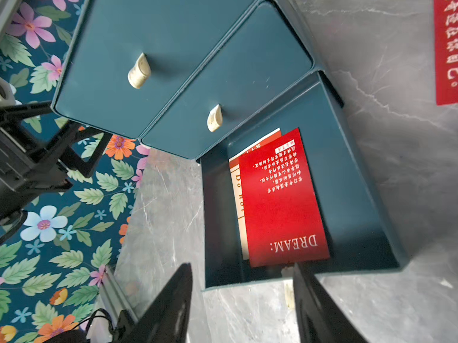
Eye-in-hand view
Operator: Is the cream postcard located at <239, 202> less than 10 cm from the gripper's fingertips?
Options: Yes | No
Robot: No
